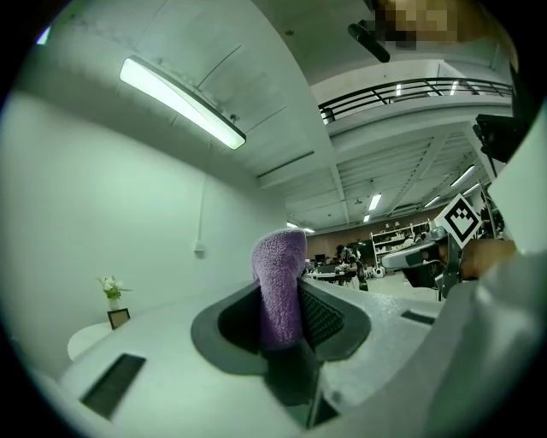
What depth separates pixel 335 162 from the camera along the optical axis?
5.306 feet

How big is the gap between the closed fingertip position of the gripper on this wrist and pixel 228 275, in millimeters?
1436

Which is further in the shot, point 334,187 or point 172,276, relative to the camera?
point 334,187

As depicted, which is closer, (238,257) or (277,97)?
(277,97)

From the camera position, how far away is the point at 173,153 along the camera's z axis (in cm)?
100.4

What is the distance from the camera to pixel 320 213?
4.057 meters

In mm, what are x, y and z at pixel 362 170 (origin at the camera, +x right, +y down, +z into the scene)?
(1756, -952, 2207)

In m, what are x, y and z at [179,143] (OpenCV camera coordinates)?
(-1.005, -0.791, 1.064)

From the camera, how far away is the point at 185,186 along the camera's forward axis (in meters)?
1.085

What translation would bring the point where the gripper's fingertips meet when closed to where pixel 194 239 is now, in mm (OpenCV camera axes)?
(-764, 144, 975)

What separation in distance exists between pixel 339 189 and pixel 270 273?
2841 millimetres

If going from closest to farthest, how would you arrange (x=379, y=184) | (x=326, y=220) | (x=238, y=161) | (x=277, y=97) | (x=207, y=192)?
(x=277, y=97), (x=207, y=192), (x=238, y=161), (x=379, y=184), (x=326, y=220)

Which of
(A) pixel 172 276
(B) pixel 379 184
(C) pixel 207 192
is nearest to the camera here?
(A) pixel 172 276

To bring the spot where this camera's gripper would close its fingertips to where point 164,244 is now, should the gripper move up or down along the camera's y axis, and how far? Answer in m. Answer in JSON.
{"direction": "down", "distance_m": 0.158}

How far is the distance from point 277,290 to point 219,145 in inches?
71.20

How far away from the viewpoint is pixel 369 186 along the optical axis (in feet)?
9.082

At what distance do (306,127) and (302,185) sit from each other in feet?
5.122

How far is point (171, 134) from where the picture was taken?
97.6 cm

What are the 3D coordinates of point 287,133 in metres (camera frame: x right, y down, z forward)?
(0.149, -1.013, 1.383)

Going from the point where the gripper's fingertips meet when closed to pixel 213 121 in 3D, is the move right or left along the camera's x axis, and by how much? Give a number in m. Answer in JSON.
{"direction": "left", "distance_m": 0.490}

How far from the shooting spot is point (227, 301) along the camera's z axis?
0.064m

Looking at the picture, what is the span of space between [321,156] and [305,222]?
11.013 ft

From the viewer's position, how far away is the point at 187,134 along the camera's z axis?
1.146 metres

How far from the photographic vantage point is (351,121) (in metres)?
1.270

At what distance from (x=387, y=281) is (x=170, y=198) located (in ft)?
19.903

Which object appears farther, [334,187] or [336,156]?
[334,187]

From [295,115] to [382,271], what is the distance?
6.558m
